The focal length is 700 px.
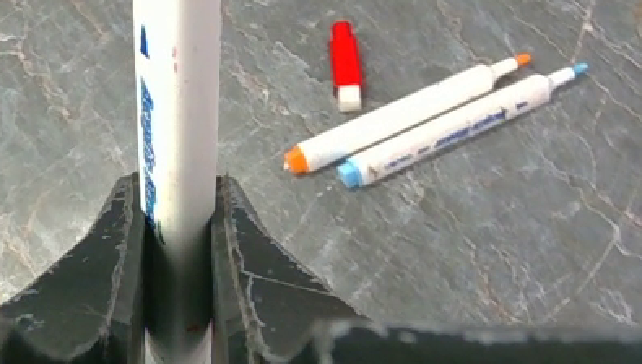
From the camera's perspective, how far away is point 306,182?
0.304 meters

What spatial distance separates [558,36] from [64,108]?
0.737ft

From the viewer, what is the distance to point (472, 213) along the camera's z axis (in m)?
0.299

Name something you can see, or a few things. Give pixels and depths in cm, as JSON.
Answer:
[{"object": "orange-ended pen", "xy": [407, 114], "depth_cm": 30.3}, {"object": "red pen cap", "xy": [347, 64], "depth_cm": 30.7}, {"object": "blue-ended pen", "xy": [459, 127], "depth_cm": 30.0}]

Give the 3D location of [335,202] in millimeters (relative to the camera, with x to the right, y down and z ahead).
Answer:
(5, 8, 301)

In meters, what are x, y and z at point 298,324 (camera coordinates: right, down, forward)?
(-0.003, 0.015, 0.077)

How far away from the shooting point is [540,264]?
292 mm

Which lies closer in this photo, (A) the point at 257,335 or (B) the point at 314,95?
(A) the point at 257,335

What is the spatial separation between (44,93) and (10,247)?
0.076 metres

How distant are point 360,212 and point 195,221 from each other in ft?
0.621

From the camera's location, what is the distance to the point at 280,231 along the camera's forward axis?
29.8 cm

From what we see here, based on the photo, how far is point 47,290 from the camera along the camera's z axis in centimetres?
8.3

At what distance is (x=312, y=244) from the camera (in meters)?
0.296

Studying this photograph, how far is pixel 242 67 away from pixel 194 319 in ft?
0.699

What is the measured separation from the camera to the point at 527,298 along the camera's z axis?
288 mm

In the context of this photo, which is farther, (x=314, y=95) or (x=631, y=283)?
(x=314, y=95)

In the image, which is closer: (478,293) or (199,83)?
(199,83)

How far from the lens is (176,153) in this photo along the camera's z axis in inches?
4.14
